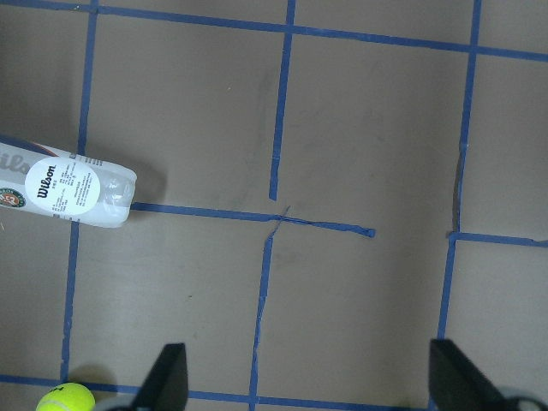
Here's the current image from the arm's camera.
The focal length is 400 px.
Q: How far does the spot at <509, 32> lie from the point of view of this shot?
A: I'd say 0.502 m.
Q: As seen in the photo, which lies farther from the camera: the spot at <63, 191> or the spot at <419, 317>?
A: It's the spot at <419, 317>.
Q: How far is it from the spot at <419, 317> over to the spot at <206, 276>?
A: Approximately 0.277 m.
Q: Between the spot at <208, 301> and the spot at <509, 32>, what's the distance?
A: Estimated: 0.512 m.
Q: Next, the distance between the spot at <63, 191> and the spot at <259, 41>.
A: Looks like 0.288 m.
